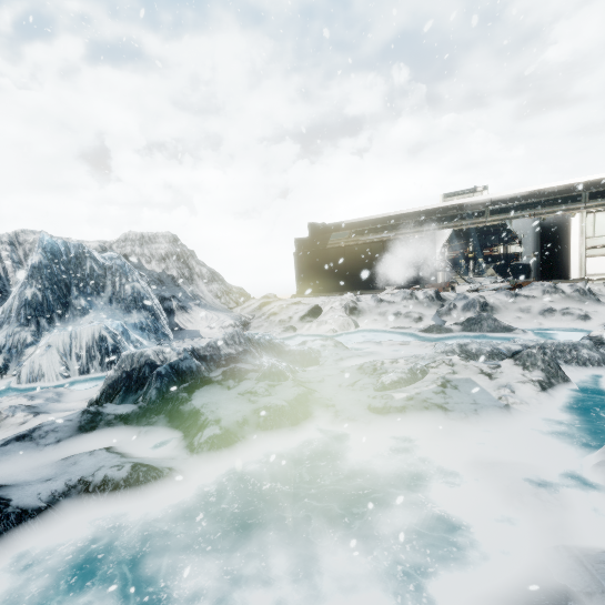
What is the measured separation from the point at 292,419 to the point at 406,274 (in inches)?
603

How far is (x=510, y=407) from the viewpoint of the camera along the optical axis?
553 cm

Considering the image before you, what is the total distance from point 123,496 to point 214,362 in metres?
3.64

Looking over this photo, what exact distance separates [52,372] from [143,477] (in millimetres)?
7522

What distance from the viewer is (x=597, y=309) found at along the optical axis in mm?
12098

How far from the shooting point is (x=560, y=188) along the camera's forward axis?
17.8 meters

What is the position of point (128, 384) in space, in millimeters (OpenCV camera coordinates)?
(-3467, 1650, 6796)

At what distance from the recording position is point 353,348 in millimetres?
11032

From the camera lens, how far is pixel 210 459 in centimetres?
461

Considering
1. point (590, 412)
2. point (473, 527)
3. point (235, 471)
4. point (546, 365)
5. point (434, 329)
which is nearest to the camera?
point (473, 527)

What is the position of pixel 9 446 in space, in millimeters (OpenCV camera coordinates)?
(-4562, 2256, 5175)

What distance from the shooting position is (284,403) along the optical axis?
5678 mm

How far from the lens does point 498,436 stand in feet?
15.9

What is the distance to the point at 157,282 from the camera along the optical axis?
18774 mm

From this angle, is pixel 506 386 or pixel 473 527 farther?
pixel 506 386

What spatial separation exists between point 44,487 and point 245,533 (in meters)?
2.47

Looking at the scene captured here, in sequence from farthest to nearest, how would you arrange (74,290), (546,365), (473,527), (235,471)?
(74,290) > (546,365) > (235,471) > (473,527)

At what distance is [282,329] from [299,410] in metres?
9.06

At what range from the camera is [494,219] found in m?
17.4

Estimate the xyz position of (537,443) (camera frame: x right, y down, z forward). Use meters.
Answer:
(3.05, 1.85, 4.67)

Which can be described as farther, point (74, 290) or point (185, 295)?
point (185, 295)

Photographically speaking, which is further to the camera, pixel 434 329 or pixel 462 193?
pixel 462 193

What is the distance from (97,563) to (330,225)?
23.3 metres
